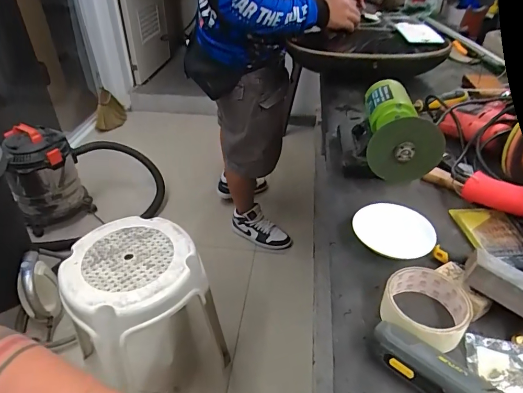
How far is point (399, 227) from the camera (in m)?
0.503
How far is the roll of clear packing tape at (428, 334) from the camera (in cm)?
41.6
